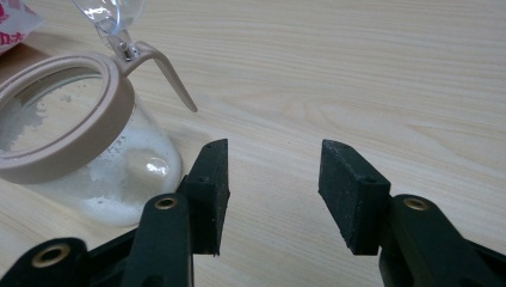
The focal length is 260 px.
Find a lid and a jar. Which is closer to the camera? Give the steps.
Lid: at (67, 99), depth ≈ 17.1 cm
Jar: at (88, 152), depth ≈ 12.0 cm
Comparison: 12.0 < 17.1
Answer: jar
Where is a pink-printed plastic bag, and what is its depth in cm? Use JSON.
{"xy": [19, 20], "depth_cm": 29.6}
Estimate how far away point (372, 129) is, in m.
0.202
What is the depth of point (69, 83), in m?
0.163
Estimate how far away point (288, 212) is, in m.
0.176
